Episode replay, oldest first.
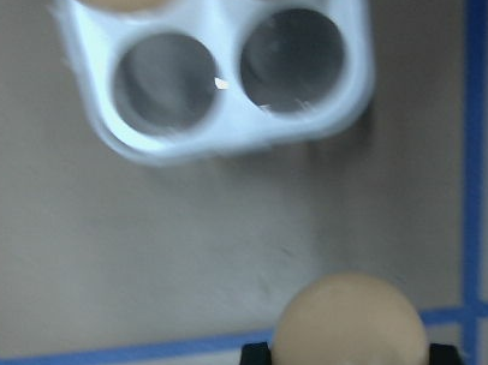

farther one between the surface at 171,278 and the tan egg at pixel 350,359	The surface at 171,278.
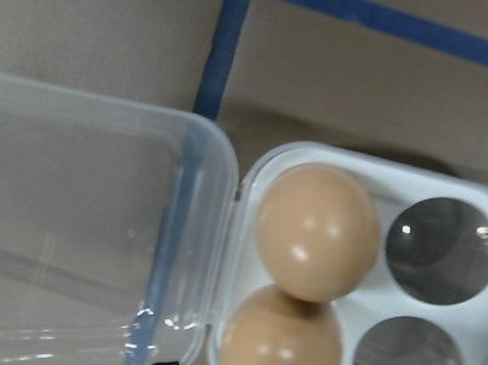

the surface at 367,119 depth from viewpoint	22.2 centimeters.
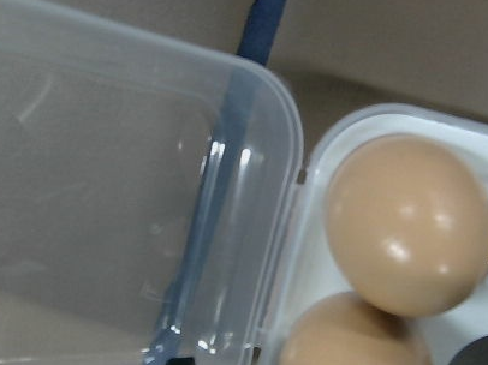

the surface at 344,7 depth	17.7 centimeters.
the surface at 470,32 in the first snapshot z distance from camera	23.0 centimeters.
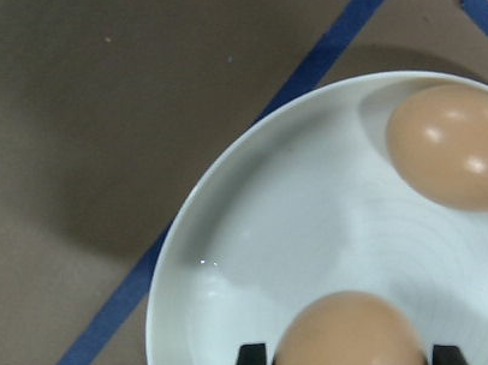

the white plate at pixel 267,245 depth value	20.6 centimeters.
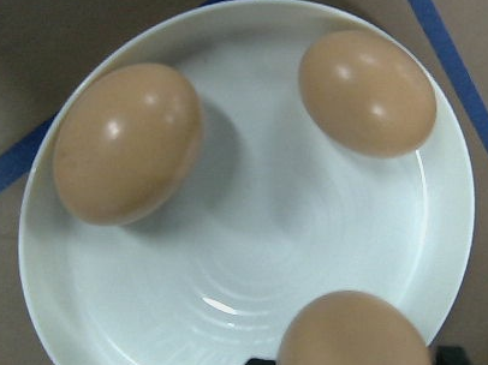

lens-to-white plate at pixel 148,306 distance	22.8 centimeters.
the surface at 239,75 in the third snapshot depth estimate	18.2 centimeters.
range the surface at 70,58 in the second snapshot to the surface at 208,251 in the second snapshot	9.8 centimeters.
